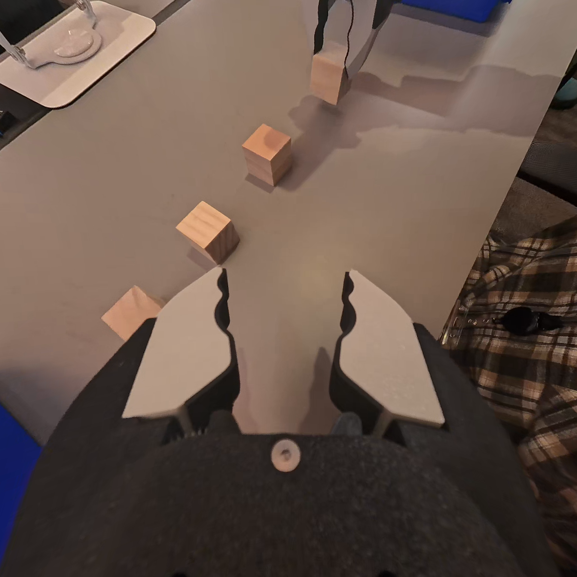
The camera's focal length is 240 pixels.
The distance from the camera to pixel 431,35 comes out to 36.3 centimeters.
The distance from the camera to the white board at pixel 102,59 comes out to 37.0 centimeters.
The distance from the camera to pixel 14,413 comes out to 22.1 centimeters.
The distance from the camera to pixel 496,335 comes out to 28.3 centimeters.
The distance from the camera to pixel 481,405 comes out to 6.3 centimeters.
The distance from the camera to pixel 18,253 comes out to 27.4 centimeters.
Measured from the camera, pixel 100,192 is 29.6 centimeters away.
